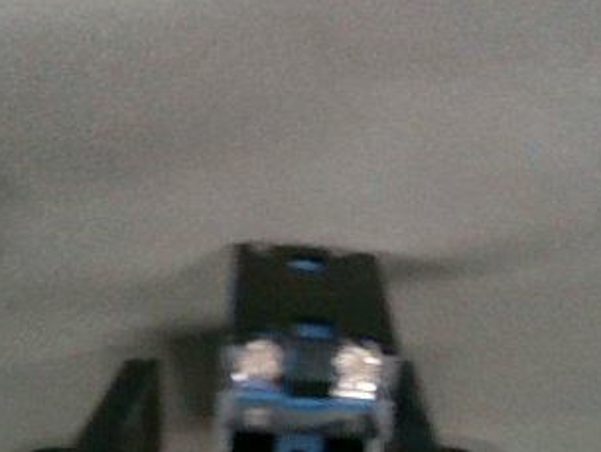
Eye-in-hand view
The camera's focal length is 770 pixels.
I need the actual distance from the spot at 509,399 to the spot at 117,36, not the on-screen one. Answer in mm. Digits only. -> 120
How far back from the lens is the spot at 509,399, in mm? Digits only. -> 183
The spot at 18,354 — depth, in mm? Digits only. -> 170
Can you tell how far the spot at 34,180 is from the camera, in mm? Digits only. -> 151
